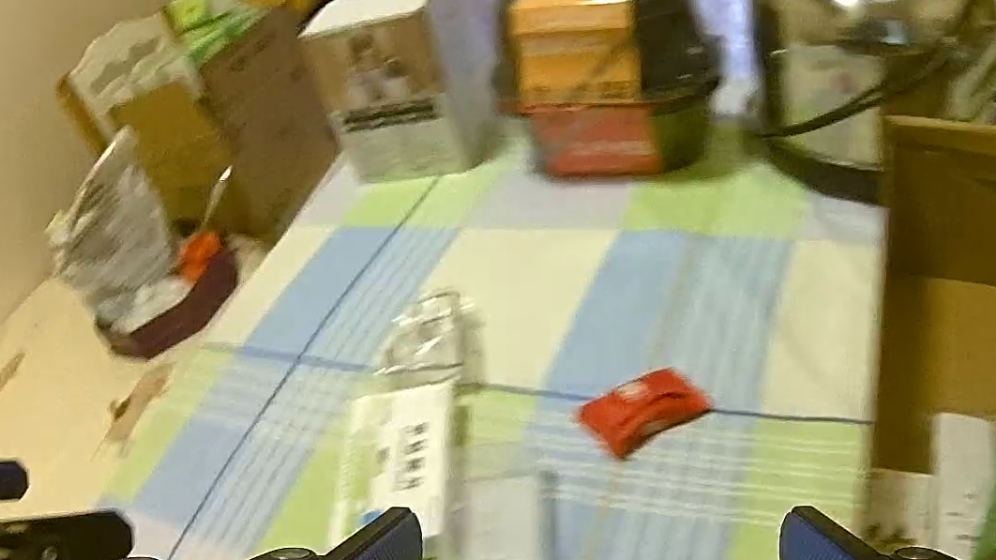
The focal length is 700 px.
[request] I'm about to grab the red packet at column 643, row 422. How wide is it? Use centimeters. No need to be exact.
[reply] 4 centimeters
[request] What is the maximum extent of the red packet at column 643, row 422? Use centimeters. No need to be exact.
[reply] 7 centimeters
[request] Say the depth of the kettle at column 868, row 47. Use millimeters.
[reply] 469 millimeters
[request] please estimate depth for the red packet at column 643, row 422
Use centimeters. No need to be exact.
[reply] 42 centimeters
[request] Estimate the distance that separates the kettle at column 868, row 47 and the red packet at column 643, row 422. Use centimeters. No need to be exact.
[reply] 33 centimeters
